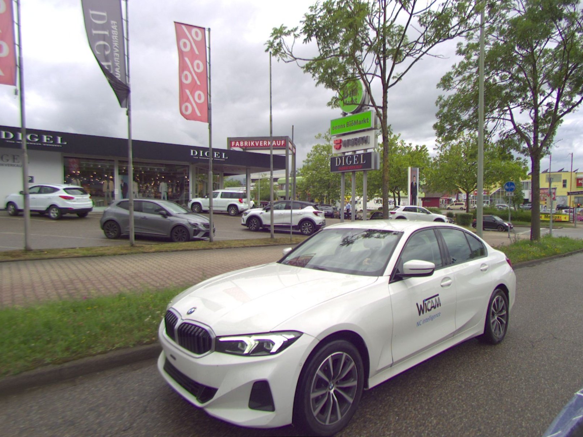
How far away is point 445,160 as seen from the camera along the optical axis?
51986 millimetres

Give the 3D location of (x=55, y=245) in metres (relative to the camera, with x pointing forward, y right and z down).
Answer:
(10.92, -7.02, 0.78)

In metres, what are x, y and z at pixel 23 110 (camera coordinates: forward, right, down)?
(8.75, -6.43, -2.48)

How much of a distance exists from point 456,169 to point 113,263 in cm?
4656

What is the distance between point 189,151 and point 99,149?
5407mm

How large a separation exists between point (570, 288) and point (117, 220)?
1319 centimetres

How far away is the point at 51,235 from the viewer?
512 inches

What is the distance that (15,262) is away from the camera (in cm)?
816

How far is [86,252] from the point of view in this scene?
9427 millimetres

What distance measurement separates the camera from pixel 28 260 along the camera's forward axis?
8423mm

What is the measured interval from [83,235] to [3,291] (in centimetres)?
793

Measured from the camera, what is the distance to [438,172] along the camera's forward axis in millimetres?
47331

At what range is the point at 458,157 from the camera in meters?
46.7

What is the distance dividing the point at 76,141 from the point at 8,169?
3.76 m

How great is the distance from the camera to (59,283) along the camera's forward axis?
647 centimetres

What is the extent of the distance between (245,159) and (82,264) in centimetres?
1988

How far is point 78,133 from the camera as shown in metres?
20.8

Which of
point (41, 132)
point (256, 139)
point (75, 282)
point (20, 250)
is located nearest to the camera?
point (75, 282)

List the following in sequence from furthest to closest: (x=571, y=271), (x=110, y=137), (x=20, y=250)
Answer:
(x=110, y=137), (x=571, y=271), (x=20, y=250)

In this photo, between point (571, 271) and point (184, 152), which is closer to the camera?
point (571, 271)

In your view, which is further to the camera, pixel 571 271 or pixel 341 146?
pixel 341 146

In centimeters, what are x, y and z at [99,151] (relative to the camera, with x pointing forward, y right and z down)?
(2145, -1131, -378)

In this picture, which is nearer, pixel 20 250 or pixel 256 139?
pixel 20 250
